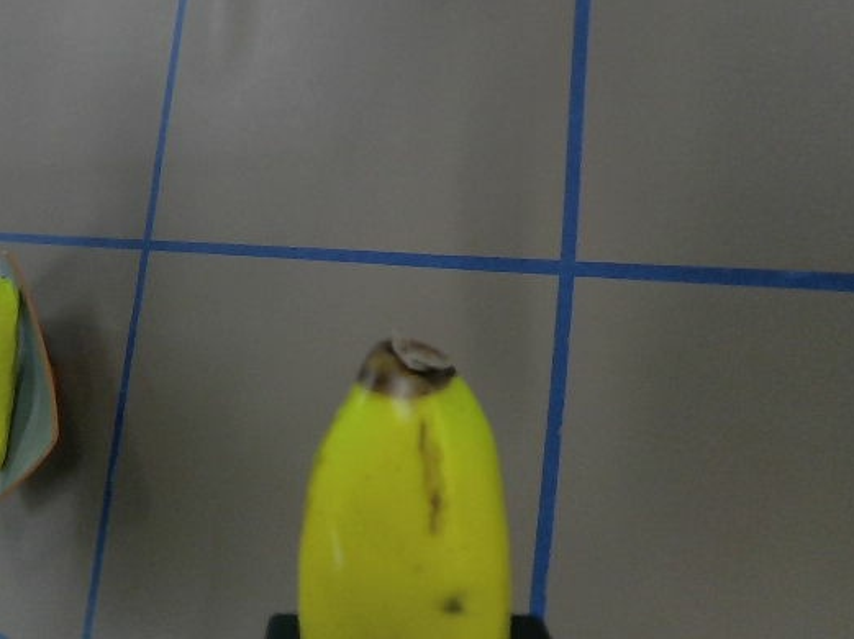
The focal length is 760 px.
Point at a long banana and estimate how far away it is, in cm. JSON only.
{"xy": [402, 548], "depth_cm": 13.1}
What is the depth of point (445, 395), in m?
0.136
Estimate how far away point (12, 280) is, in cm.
71.7
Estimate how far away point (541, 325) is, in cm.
49.1
